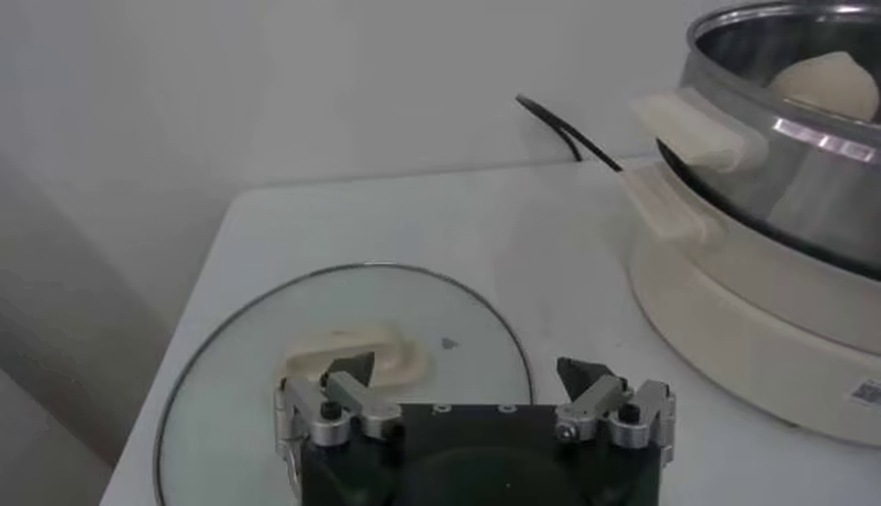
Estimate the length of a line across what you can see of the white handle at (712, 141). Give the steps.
True span ≈ 7.9 cm
Opposite edges: (647, 97), (750, 168)
Apparent span = √((750 - 647)² + (168 - 97)²) = 125 px
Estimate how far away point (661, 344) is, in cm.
38.5
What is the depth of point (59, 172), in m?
0.532
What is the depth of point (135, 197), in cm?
56.4
